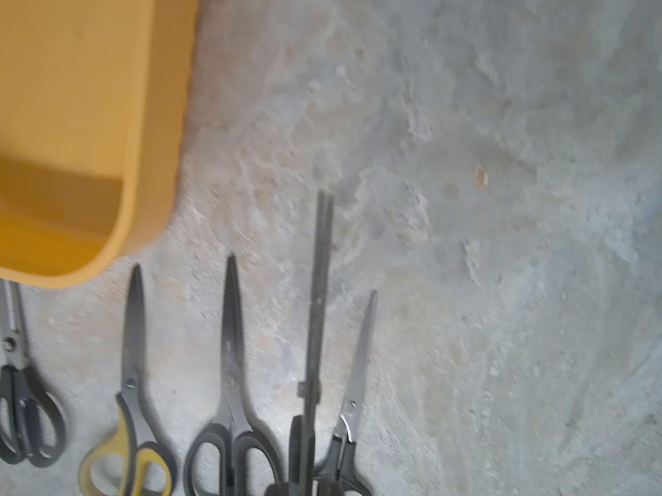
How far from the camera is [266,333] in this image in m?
0.23

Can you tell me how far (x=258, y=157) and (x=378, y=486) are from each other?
216 mm

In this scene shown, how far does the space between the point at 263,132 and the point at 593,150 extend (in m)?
0.18

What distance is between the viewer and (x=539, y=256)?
214mm

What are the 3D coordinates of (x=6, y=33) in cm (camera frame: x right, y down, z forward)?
(-20.0, -12.3, 22.0)

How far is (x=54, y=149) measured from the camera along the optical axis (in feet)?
0.73

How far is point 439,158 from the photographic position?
0.21m

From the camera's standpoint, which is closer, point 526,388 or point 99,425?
point 526,388

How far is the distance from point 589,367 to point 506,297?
63 mm

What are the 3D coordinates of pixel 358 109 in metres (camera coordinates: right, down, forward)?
(0.014, -0.071, 0.213)

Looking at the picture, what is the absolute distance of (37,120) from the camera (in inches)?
8.78

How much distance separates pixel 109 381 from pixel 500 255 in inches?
10.73

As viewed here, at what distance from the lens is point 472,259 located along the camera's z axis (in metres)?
0.22

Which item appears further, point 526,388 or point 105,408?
point 105,408

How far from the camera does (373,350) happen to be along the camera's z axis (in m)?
0.22

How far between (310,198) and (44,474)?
29.3 centimetres

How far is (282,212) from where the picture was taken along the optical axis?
0.724ft

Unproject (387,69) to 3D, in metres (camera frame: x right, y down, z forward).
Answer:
(0.029, -0.089, 0.211)

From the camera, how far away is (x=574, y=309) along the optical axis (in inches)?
8.47

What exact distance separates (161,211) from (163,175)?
0.066 ft
